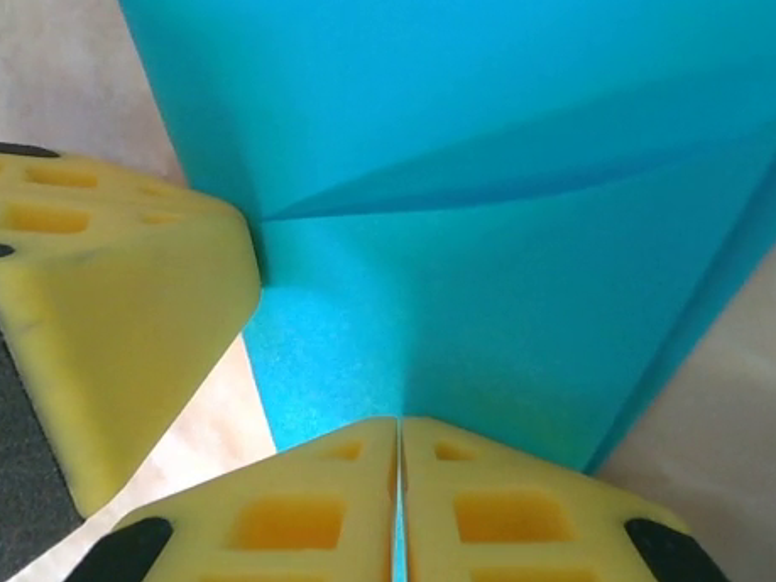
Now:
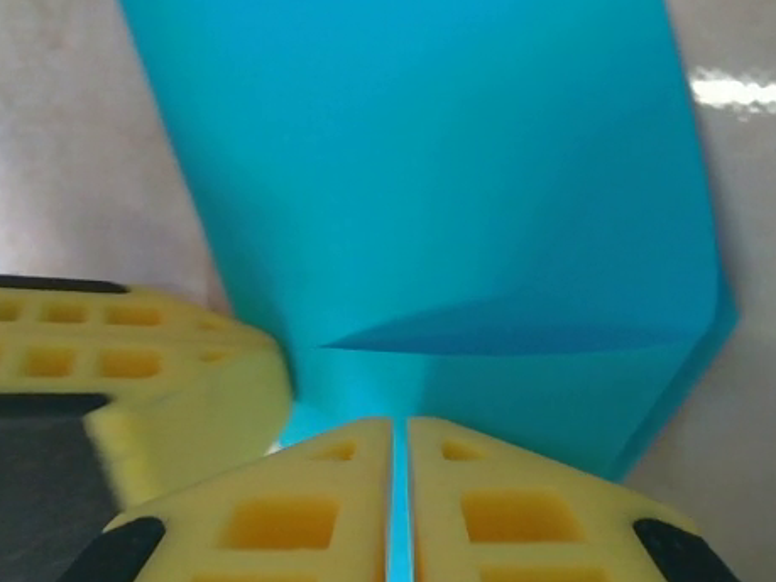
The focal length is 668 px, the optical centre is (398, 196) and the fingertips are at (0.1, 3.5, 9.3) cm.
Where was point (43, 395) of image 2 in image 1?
out of view
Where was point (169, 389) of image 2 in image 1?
[93, 247]
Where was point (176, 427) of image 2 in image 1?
[108, 289]
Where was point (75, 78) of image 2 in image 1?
out of view
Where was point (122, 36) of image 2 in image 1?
out of view
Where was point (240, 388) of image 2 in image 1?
[190, 255]
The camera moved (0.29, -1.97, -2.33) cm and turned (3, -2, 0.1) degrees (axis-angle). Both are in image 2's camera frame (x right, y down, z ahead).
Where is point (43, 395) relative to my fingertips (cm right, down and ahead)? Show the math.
Same point in image 1: out of view, so can't triangulate
Depth by eye ≈ 9.2 cm
Right of the camera = (x - centre x) * depth / focal length = (43 - 398) * 9.2 / 668 = -4.9 cm
Down from the camera = (y - centre y) * depth / focal length = (395 - 196) * 9.2 / 668 = 2.7 cm
Offset = (right, down, depth) - fingertips = (-4.9, 2.7, 9.2) - (0.1, 3.5, 9.3) = (-5.0, -0.8, -0.1) cm
Between the fingers? maybe
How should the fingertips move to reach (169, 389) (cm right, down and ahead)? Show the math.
Same point in image 1: (93, 247)
Lens distortion: small
With the camera's turn undone = (93, 247) rotated by (-3, 2, -0.1) degrees = (119, 282)
Disparity in y = 282 - 389 = -107 px
Pixels from centre = 282 - 196 = 86 px
Depth = (focal length * move down - pixels from centre * move ahead) / disparity = (668 * (-1.97) - 86 * (-2.33)) / (-107) = (-1315.96 - (-200.38)) / (-107) = -1115.58 / (-107) = 10.4 cm
Right of the camera = (x - centre x) * depth / focal length = (169 - 398) * 10.4 / 668 = -3.6 cm
Down from the camera = (y - centre y) * depth / focal length = (389 - 196) * 10.4 / 668 = 3.0 cm
Offset = (right, down, depth) - fingertips = (-3.6, 3.0, 10.4) - (0.1, 3.5, 9.3) = (-3.7, -0.5, 1.1) cm
Between the fingers? maybe
